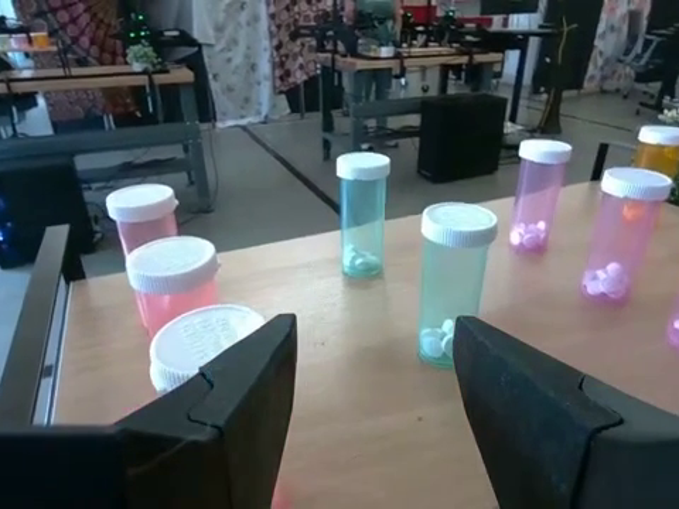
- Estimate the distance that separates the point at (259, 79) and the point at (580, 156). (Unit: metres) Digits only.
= 3.038
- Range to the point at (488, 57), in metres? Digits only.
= 3.291
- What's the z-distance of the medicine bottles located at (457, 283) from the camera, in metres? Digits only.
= 0.167
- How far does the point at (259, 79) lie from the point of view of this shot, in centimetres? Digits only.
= 456.4
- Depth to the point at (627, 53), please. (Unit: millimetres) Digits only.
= 5073
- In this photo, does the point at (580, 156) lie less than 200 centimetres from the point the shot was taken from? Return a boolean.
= false
